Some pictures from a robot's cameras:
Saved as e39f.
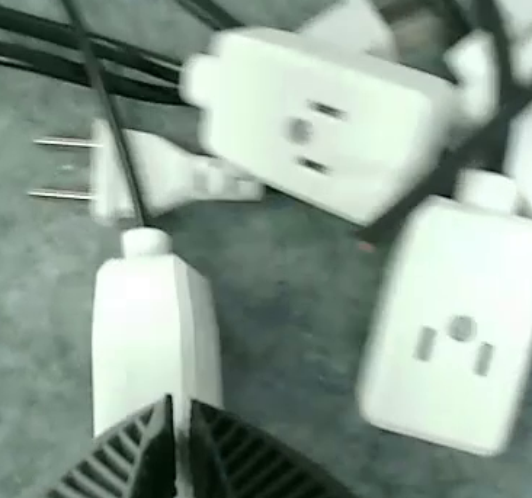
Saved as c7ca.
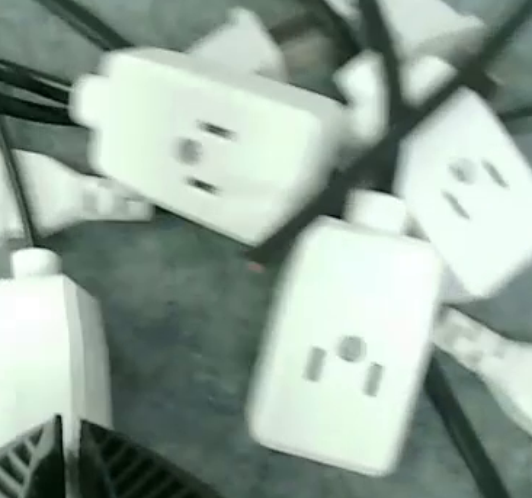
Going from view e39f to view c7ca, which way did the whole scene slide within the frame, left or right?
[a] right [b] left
[b] left
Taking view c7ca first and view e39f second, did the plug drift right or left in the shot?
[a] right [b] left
[a] right
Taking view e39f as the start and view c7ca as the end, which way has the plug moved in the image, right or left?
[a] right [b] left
[b] left
